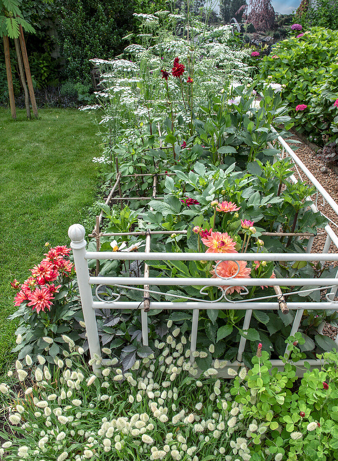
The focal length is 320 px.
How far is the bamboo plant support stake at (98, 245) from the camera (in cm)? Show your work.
Edge pixels: (97, 215), (98, 275)
Actual size ≈ 30.4 cm
Apparent size = √((98 − 97)² + (275 − 215)²) = 60 px
Distance from the camera = focal length × actual size ÷ apparent size = 320 × 30.4 ÷ 60 = 162.1 cm
